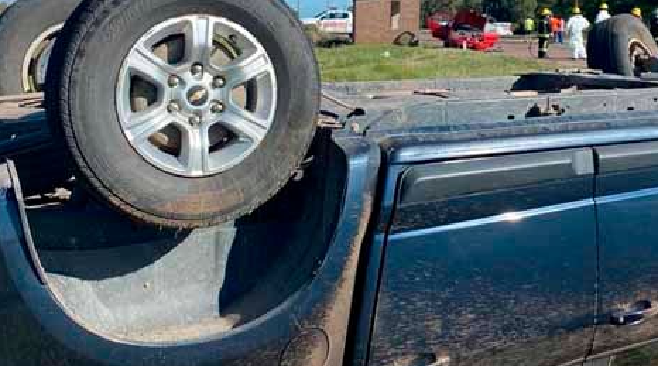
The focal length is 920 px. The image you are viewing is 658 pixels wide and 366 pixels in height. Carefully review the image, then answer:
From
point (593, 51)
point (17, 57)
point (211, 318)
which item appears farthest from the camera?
point (593, 51)

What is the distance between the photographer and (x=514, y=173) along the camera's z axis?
7.63 ft

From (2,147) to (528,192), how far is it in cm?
132

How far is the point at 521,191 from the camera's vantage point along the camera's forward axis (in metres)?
2.33

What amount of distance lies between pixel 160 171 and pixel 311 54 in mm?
463

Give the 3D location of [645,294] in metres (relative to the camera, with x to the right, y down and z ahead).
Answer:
(0.89, 0.31, 2.53)

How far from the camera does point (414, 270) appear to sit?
2233 mm

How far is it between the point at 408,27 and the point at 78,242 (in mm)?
34546

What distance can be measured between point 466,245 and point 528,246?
184 millimetres

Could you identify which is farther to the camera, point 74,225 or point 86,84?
point 74,225

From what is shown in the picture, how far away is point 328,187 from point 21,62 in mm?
1922

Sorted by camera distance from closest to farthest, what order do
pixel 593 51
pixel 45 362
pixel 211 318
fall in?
pixel 45 362, pixel 211 318, pixel 593 51

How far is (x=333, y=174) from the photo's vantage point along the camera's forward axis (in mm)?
2285

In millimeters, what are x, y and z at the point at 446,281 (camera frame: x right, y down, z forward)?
(291, 244, 2258)

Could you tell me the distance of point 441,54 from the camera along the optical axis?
984 inches

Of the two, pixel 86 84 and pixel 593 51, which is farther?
pixel 593 51

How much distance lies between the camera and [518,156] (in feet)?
7.72

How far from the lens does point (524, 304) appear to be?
7.72ft

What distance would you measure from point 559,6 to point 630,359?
76.9 meters

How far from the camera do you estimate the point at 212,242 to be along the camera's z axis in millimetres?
2454

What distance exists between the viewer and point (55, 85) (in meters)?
2.00

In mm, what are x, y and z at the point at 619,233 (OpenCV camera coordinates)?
(789, 138, 2450)
